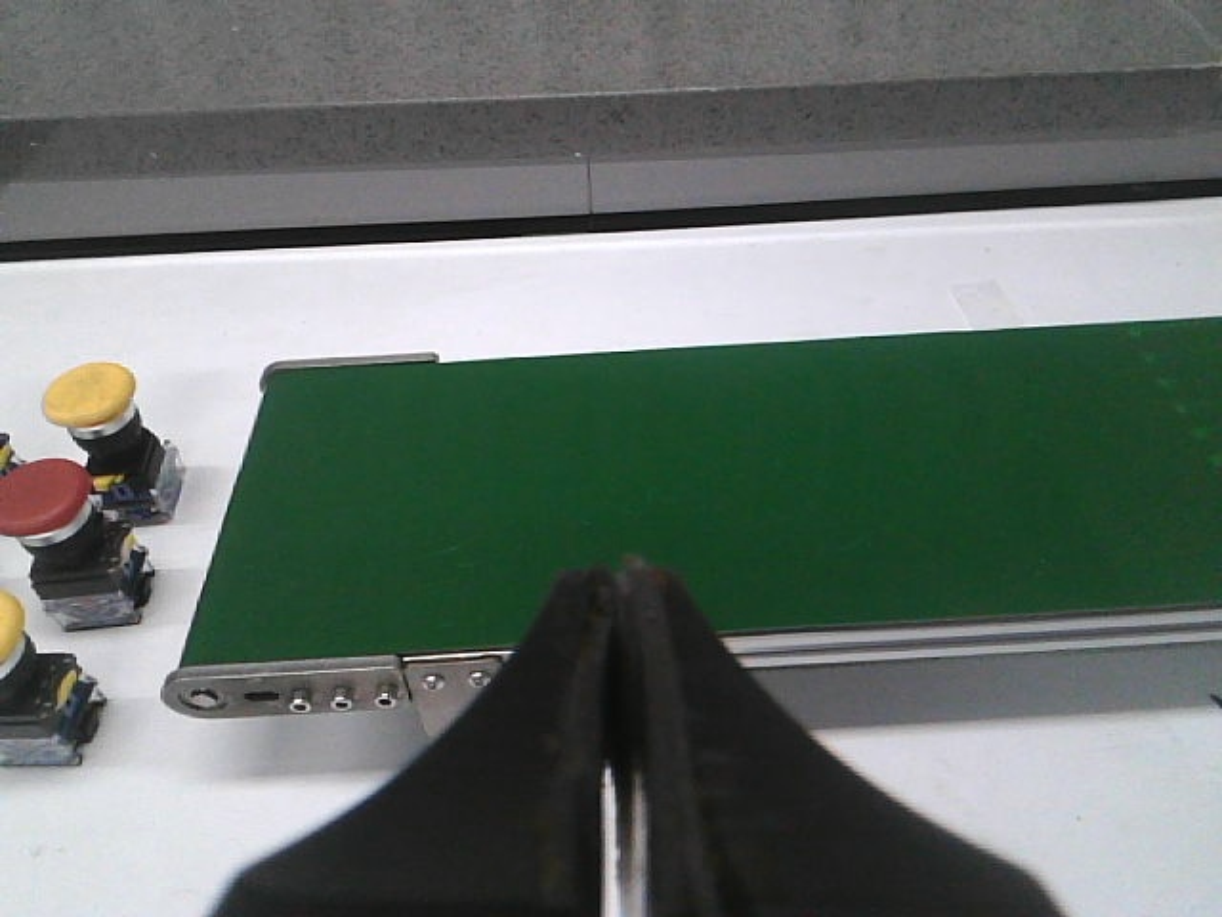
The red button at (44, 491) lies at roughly 367 mm from the camera.
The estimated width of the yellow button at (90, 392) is 36 mm.
